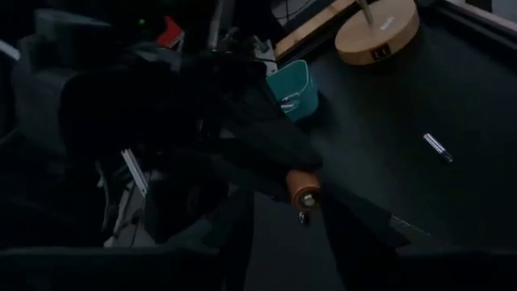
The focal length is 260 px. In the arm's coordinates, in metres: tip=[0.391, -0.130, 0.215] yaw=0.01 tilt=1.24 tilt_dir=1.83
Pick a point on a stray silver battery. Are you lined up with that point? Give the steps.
Stray silver battery: pixel (431, 141)
Going straight down, the gripper lands at: (287, 192)
Error right in the image ≈ 0.084 m
Error up in the image ≈ 0.155 m
Image right, in the arm's axes = (cos(yaw), sin(yaw)) = (cos(0.01), sin(0.01)) = (1.000, 0.010)
Image up, in the arm's axes = (-sin(yaw), cos(yaw)) = (-0.010, 1.000)
Move = error right · image right + error up · image up = 0.084 · (1.000, 0.010) + 0.155 · (-0.010, 1.000) = (0.082, 0.156) m
Goal = tip + move = (0.391, -0.130) + (0.082, 0.156) = (0.473, 0.026) m
Length of the move = √(0.082² + 0.156²) = 0.176 m
Lined up (within 0.02 m)? 0.176 ≥ 0.02, so no
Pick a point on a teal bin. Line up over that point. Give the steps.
Teal bin: pixel (292, 83)
Going straight down, the gripper lands at: (287, 192)
Error right in the image ≈ -0.067 m
Error up in the image ≈ 0.391 m
Image right, in the arm's axes = (cos(yaw), sin(yaw)) = (cos(0.01), sin(0.01)) = (1.000, 0.010)
Image up, in the arm's axes = (-sin(yaw), cos(yaw)) = (-0.010, 1.000)
Move = error right · image right + error up · image up = -0.067 · (1.000, 0.010) + 0.391 · (-0.010, 1.000) = (-0.071, 0.390) m
Goal = tip + move = (0.391, -0.130) + (-0.071, 0.390) = (0.320, 0.260) m
Length of the move = √((-0.071)² + 0.390²) = 0.396 m
Already lined up (within 0.02 m)? 0.396 ≥ 0.02, so no
